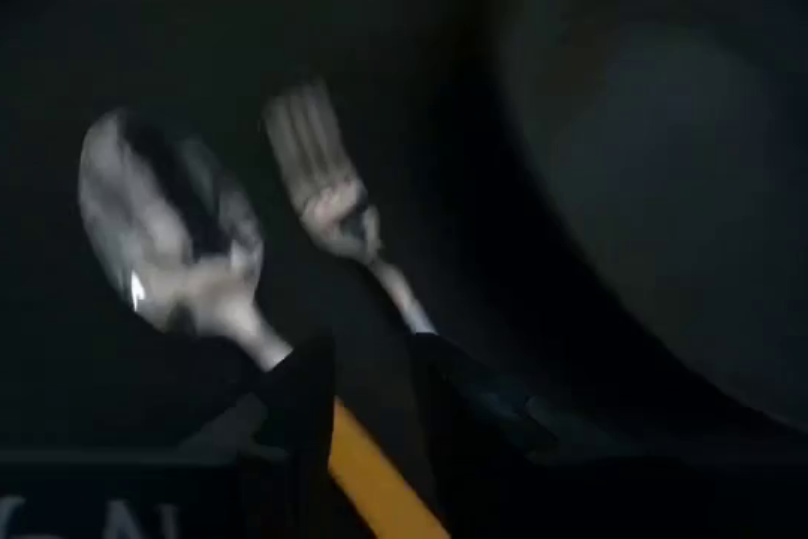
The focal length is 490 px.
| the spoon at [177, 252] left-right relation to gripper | Left |
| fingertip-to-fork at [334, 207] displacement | 0.01 metres left, 0.02 metres up, 0.07 metres forward |
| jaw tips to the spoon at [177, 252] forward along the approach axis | 0.04 metres |
